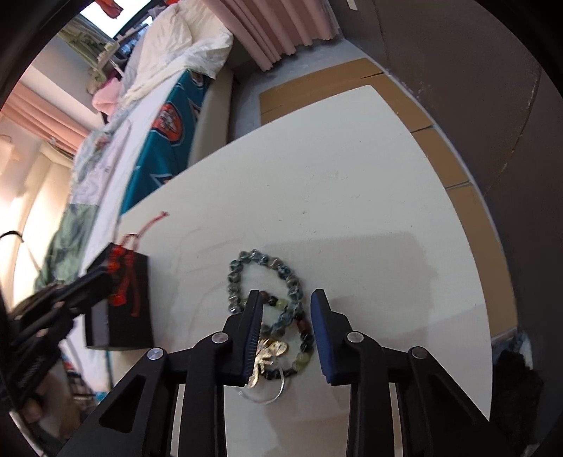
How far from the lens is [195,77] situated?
0.698 metres

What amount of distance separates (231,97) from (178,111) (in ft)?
2.675

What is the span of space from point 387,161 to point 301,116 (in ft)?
0.351

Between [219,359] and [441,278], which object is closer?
[219,359]

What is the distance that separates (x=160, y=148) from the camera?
46.4 cm

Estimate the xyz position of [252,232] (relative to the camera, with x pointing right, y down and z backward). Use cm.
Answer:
(-2.6, -0.8, -17.7)

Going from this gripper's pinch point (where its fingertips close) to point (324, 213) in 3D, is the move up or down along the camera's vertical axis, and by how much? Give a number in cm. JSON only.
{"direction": "up", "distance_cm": 5.7}

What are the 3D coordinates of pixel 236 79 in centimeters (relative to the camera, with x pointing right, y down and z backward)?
(-34.0, -117.0, -121.2)

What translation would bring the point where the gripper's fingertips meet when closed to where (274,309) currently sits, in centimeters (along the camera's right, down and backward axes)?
(-0.8, 1.1, -1.9)

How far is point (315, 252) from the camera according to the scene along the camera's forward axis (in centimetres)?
14.8

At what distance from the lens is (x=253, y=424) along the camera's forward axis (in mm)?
122

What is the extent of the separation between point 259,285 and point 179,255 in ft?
0.351

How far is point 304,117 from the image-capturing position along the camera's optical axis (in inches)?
7.62

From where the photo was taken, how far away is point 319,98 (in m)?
0.841

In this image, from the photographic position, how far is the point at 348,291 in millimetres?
129

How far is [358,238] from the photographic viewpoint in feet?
0.449

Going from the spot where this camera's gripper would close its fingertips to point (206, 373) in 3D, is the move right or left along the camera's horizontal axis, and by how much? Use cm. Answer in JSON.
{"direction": "left", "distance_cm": 2.7}

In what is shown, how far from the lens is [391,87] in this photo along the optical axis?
696mm

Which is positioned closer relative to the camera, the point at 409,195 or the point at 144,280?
the point at 409,195

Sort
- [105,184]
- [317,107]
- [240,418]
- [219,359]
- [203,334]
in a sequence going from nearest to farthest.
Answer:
[219,359] < [240,418] < [203,334] < [317,107] < [105,184]

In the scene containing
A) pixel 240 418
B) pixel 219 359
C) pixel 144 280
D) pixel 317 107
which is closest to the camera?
pixel 219 359

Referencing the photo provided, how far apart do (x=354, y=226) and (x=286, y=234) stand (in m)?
0.051

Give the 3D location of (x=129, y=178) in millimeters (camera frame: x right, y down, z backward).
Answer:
(-350, -145, -383)

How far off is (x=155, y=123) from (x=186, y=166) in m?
0.171

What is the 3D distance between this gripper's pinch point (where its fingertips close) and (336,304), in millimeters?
32

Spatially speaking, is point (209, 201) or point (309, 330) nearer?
point (309, 330)

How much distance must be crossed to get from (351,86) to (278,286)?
1.046m
